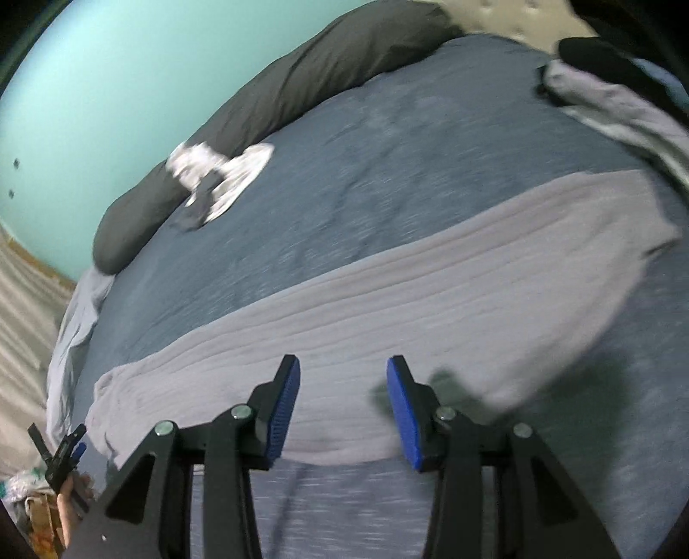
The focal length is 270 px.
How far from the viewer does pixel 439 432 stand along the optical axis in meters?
0.072

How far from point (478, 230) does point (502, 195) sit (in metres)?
0.072

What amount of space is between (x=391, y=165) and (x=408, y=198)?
0.086 m

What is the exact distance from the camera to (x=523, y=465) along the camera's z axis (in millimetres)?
49

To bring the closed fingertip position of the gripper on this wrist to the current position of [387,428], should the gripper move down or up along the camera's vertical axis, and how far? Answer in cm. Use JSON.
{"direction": "down", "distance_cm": 5.0}

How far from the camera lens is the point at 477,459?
0.055 metres

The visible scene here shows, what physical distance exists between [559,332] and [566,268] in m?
0.051

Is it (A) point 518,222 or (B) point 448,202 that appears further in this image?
(B) point 448,202

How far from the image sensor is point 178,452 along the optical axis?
0.194 ft

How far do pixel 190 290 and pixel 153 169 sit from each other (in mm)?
877

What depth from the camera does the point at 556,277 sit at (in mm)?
142

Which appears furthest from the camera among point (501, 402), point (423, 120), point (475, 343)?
point (423, 120)

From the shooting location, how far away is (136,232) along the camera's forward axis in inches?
31.75

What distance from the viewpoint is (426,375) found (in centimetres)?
16.0

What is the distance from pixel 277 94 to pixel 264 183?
1.295ft

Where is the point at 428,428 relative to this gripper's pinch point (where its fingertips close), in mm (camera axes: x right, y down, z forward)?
(26, 5, -56)

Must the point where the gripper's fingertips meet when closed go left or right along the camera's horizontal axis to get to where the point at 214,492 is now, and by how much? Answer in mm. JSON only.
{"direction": "left", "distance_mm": 32}

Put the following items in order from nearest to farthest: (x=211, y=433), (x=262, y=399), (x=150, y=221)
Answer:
(x=211, y=433) → (x=262, y=399) → (x=150, y=221)

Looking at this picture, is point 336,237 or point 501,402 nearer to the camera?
point 501,402

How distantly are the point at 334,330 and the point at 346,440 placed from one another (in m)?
0.089

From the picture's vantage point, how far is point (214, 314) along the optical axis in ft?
1.134

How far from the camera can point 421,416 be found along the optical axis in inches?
3.06

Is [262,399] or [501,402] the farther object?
[501,402]

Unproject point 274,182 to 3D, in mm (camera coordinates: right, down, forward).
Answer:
(-141, -233, 495)

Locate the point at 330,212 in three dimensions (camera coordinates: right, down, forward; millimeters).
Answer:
(-17, -109, 336)

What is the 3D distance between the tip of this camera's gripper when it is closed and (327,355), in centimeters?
8.0

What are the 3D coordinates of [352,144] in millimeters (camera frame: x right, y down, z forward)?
(16, -269, 418)
